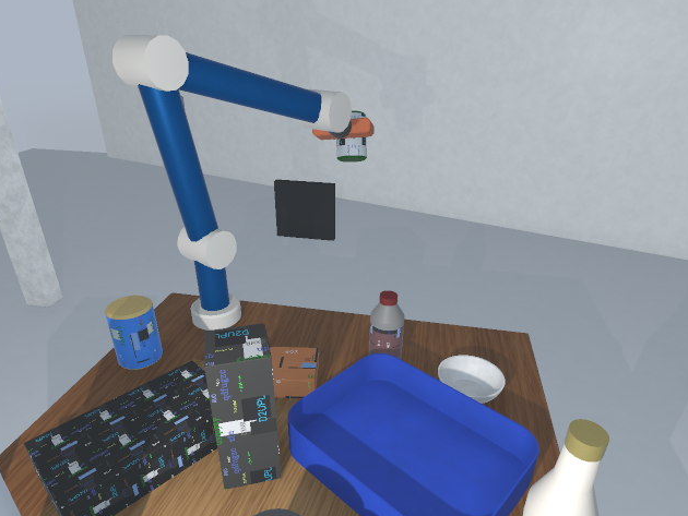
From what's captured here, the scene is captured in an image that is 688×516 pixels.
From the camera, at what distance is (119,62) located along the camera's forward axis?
68.2 centimetres

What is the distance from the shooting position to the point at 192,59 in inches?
28.15

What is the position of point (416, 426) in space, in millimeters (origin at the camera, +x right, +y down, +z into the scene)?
(107, 250, 678)

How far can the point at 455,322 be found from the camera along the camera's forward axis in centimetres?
228.0

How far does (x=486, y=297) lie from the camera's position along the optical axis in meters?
2.505

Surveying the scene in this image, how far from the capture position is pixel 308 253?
2.985 metres

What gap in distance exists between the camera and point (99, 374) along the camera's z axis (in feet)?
2.561

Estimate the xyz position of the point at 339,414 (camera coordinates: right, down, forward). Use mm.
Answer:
(-8, 239, 699)

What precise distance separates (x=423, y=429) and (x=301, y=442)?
188 mm

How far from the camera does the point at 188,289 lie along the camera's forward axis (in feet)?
8.358

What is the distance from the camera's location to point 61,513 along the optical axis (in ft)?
1.623

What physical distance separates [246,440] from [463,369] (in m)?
0.393

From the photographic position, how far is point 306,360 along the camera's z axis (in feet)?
2.497

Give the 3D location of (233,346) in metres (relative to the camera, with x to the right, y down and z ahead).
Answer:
(-0.127, 0.103, 0.530)

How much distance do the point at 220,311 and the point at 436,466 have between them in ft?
1.626

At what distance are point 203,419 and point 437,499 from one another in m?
0.317
